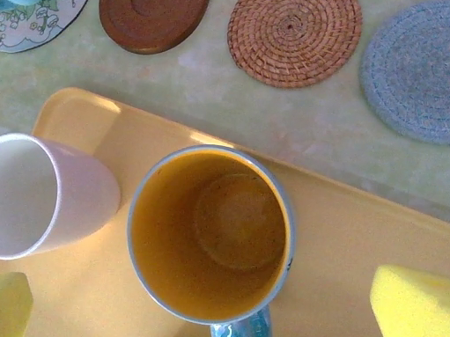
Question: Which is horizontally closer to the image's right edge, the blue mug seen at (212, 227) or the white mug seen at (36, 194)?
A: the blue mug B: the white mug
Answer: A

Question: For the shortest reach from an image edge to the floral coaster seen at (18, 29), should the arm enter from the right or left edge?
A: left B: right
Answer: A

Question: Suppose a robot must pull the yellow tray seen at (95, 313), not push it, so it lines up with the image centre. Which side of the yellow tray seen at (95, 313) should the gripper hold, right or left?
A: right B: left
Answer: A

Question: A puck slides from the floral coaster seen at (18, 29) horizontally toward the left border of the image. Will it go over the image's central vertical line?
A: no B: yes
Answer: A

